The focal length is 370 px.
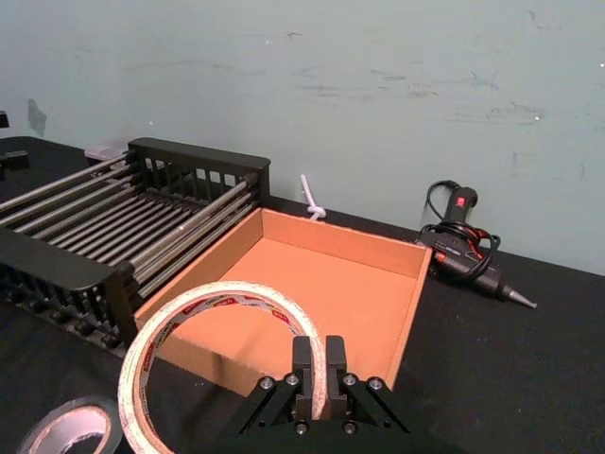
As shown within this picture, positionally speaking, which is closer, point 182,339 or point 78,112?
point 182,339

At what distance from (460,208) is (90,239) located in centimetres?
42.1

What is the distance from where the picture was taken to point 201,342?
315 mm

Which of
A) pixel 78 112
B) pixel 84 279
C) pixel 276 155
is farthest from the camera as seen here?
pixel 78 112

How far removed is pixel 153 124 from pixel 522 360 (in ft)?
1.99

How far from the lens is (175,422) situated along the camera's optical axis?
10.08 inches

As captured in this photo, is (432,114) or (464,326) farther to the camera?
(432,114)

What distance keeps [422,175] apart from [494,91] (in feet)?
0.38

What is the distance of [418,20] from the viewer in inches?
14.76

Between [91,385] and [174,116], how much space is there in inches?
17.04

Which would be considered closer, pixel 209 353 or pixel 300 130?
pixel 209 353

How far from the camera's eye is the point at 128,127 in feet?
2.14

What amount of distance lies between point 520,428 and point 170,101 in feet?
1.94

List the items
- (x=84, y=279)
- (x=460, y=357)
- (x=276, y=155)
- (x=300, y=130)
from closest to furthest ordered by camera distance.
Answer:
(x=84, y=279) < (x=460, y=357) < (x=300, y=130) < (x=276, y=155)

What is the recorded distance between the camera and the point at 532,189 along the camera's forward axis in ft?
1.31

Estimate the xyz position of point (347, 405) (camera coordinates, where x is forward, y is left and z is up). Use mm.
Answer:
(149, -17, -70)

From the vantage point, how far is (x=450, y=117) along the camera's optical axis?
0.40 m

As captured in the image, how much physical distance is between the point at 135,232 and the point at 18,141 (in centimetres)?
56.1

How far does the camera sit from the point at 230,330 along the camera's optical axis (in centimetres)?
32.7

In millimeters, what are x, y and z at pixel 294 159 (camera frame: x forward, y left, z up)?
(521, 14, 102)

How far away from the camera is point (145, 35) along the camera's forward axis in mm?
541

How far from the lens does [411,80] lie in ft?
1.33

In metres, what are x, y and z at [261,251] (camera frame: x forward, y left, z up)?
(0.433, 0.050, -0.022)
